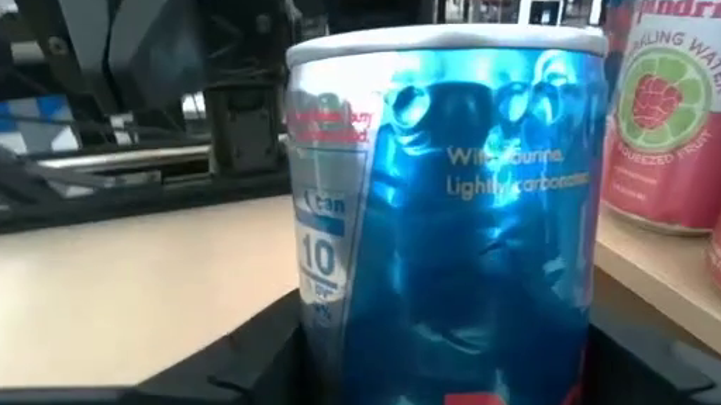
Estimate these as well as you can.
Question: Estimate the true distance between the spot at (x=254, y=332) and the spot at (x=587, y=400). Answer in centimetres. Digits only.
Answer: 6.1

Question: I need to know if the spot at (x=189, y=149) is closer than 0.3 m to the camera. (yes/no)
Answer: No

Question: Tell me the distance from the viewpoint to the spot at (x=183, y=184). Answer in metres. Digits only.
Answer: 0.353

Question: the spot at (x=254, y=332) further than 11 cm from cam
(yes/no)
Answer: No

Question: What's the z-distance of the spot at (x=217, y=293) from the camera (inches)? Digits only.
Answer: 10.1

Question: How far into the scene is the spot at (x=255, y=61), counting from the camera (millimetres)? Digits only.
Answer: 161

